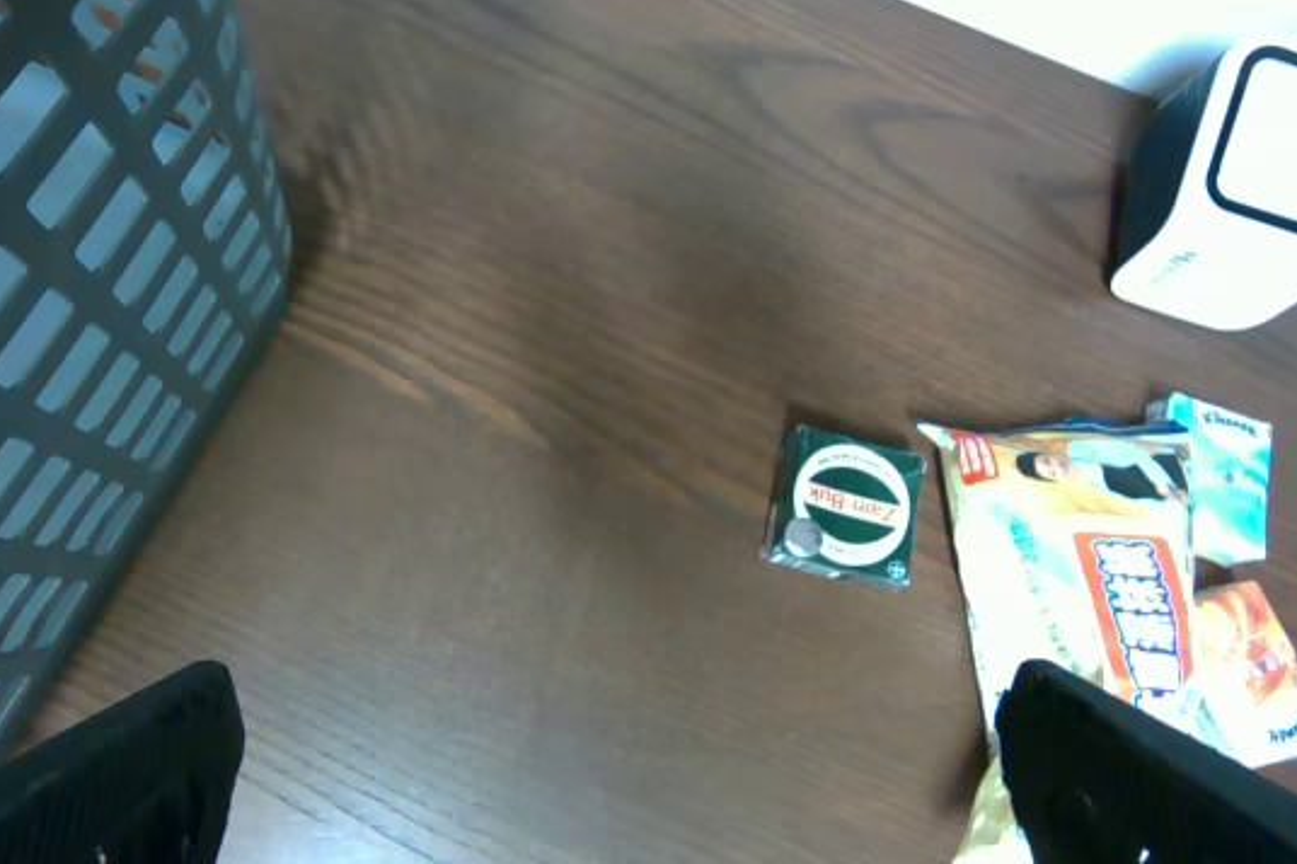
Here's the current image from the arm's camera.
Q1. What is the camera-frame offset (left/right, up/down, forward/back) of the green packet at (845, 485) relative to the snack bag at (1068, 492)?
A1. 3.7 inches to the left, then 0.1 inches up, then 0.6 inches forward.

Q2. if the fingers only open to 3.5 inches, is the green packet at (845, 485) narrow enough for them? (yes/no)
A2. Yes.

